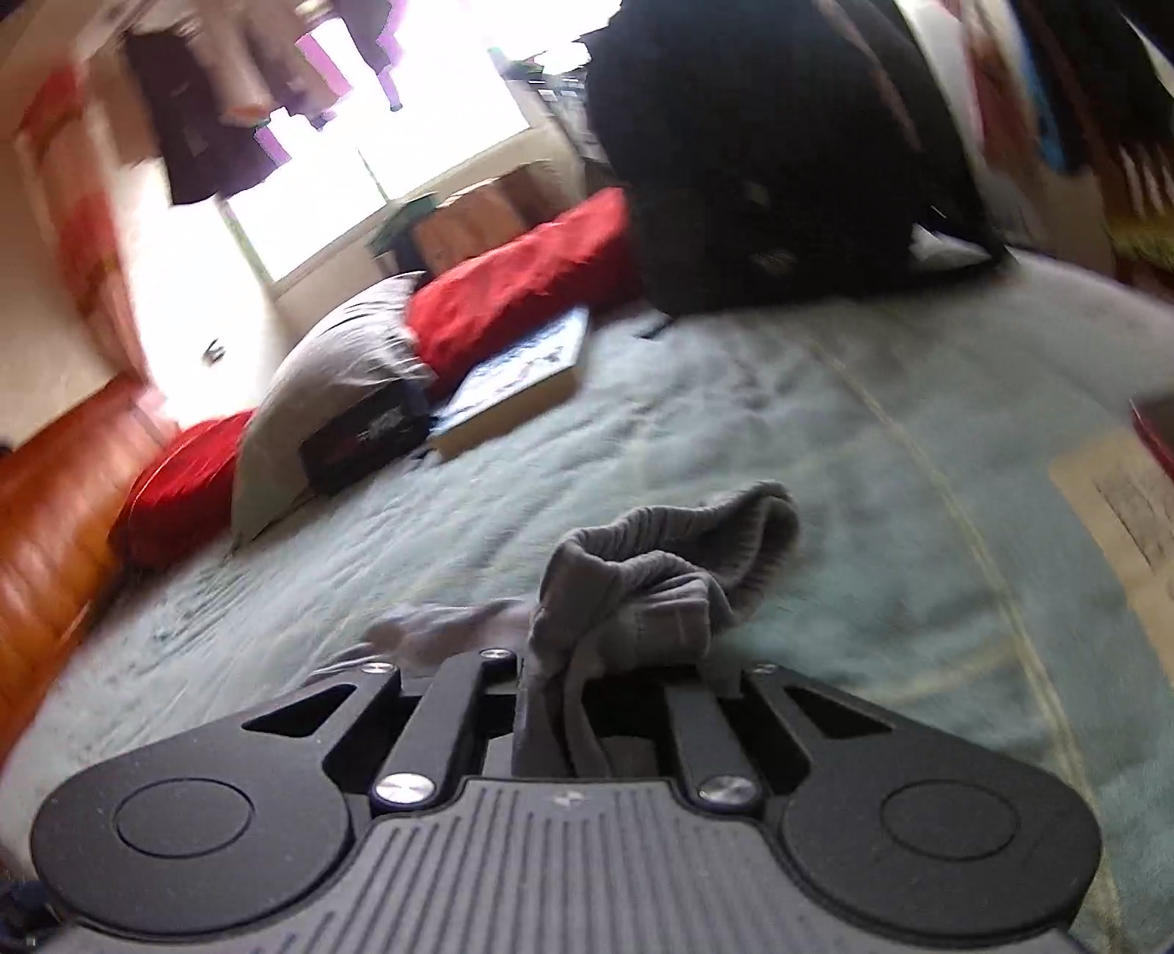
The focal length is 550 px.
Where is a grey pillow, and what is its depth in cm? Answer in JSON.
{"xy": [365, 346], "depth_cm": 78.5}
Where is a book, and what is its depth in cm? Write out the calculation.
Position in the image: (532, 376)
Endpoints: (428, 438), (583, 346)
Apparent size = sqrt((583 - 428)^2 + (438 - 346)^2) = 180 px
Real size ≈ 19.7 cm
Distance from the camera = focal length * real size / apparent size = 550 * 19.7 / 180 = 60.2 cm
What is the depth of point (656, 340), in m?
0.551
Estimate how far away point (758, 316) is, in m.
0.484
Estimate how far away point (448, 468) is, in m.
0.537
